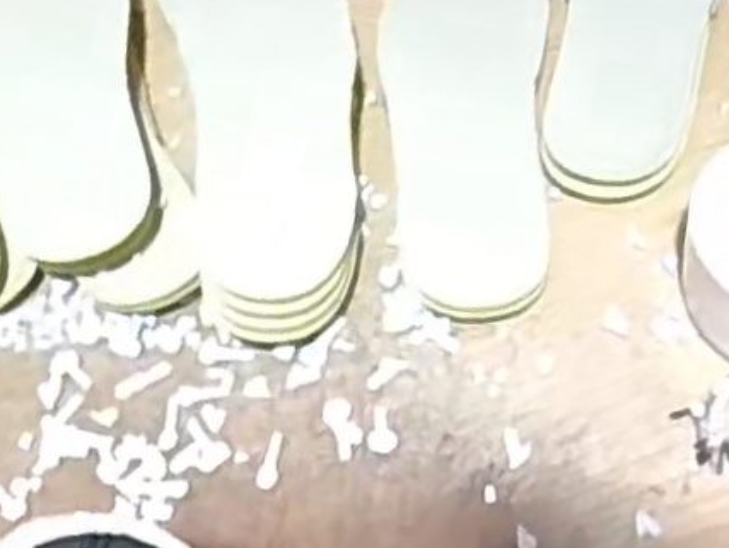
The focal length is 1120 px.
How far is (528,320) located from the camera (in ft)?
1.611

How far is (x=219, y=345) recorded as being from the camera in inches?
19.96

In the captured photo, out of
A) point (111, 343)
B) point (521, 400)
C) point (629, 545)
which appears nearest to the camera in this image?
point (629, 545)

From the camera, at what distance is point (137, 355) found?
51.2cm

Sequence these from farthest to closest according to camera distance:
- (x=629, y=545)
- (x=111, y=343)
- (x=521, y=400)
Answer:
1. (x=111, y=343)
2. (x=521, y=400)
3. (x=629, y=545)

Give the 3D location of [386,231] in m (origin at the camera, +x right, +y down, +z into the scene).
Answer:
(0.010, -0.020, 0.525)

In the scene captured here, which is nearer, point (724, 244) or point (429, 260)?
point (724, 244)

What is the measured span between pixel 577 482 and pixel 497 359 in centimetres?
6.5

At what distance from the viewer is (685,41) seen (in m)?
0.561

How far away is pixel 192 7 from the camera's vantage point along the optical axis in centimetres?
58.9

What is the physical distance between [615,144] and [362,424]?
7.20 inches

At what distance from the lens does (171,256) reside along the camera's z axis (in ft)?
1.701

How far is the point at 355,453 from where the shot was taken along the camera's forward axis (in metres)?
0.466

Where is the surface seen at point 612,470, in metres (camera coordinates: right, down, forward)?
(0.098, 0.078, 0.444)

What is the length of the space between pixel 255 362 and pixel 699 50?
0.890 ft

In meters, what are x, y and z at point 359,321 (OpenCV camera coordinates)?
(-0.002, 0.021, 0.504)

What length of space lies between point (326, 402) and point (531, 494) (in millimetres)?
96

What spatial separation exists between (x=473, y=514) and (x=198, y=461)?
0.379ft

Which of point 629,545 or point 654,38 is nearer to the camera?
point 629,545

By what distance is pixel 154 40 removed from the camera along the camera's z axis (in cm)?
64.7

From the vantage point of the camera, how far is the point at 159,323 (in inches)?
20.41

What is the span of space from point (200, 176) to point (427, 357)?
0.137m

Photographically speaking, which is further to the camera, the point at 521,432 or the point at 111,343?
the point at 111,343
